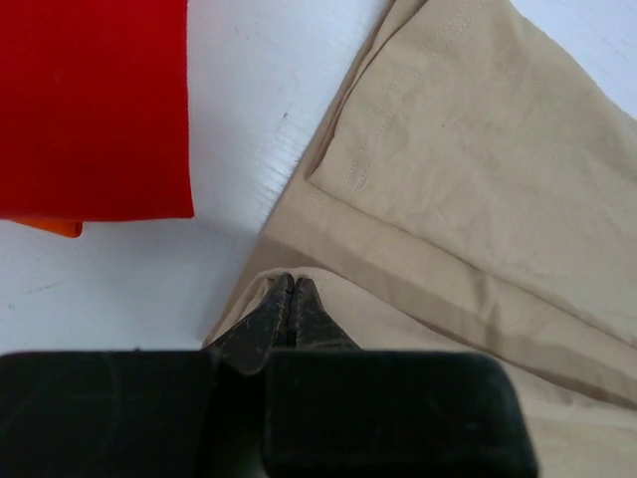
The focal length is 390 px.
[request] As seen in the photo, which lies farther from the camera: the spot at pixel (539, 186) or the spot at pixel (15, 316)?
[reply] the spot at pixel (539, 186)
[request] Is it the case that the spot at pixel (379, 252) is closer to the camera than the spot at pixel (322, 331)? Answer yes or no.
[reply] no
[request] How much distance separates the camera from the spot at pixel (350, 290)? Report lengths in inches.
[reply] about 8.0 in
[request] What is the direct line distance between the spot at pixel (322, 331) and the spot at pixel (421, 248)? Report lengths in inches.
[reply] about 5.2 in
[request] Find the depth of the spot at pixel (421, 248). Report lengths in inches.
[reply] about 8.3 in
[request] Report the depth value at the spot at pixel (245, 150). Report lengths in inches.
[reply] about 7.5 in
